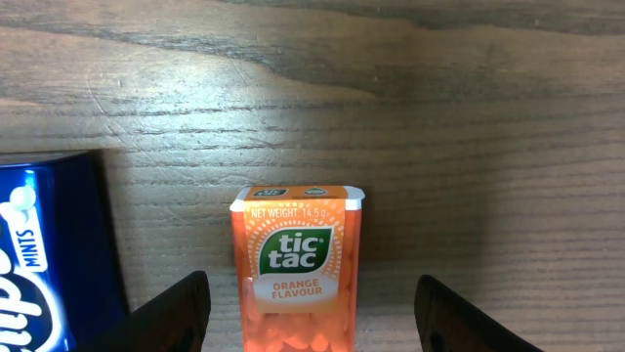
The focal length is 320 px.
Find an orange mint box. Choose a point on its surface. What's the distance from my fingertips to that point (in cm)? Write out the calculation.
Where the fingertips would meet: at (306, 294), depth ≈ 9.6 cm
Orange mint box: at (296, 223), depth ≈ 9.0 cm
Forward = object depth - fingertip depth = 9.0 - 9.6 = -0.6 cm
Right of the fingertips ≈ -0.3 cm
Down from the fingertips ≈ -2.3 cm
Distance = √(forward² + right² + down²) = √((-0.6)² + (-0.3)² + (-2.3)²) = 2.4 cm
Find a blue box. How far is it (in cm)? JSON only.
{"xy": [62, 287], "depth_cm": 8.6}
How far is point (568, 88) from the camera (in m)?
0.10
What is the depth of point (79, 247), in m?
0.09
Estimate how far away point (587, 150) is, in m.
0.10
